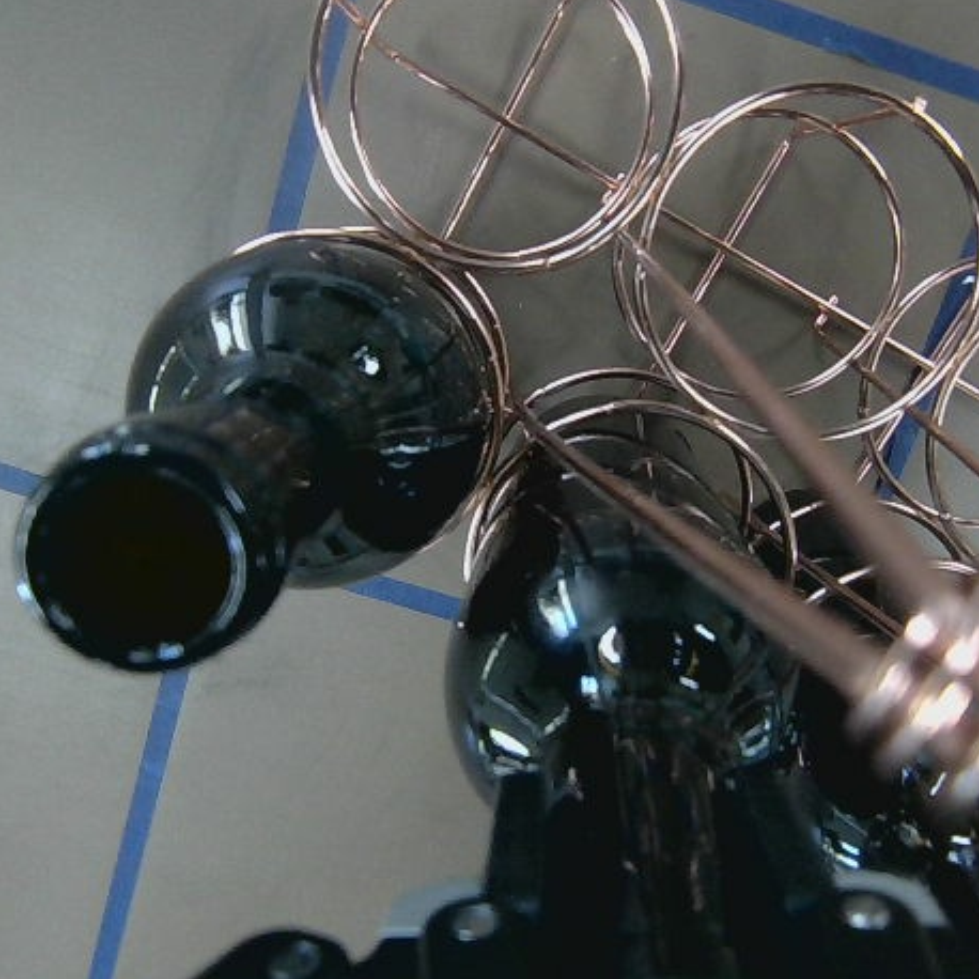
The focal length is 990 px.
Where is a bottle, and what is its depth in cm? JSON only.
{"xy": [308, 434], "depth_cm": 17.3}
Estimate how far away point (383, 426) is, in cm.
19.8
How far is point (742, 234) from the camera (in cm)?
34.7
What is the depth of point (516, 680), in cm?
16.9
